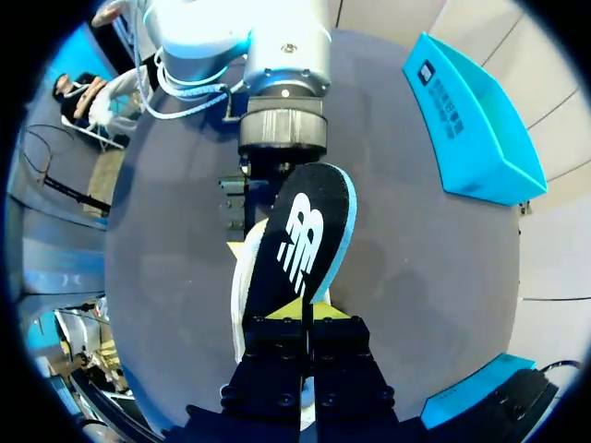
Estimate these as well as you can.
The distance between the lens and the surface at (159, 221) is 24.1cm.
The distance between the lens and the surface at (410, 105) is 31.5cm.
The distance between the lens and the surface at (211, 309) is 22.7cm.
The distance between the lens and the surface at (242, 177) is 18.7cm.
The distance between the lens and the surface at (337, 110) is 29.4cm.
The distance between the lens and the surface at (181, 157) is 26.1cm.
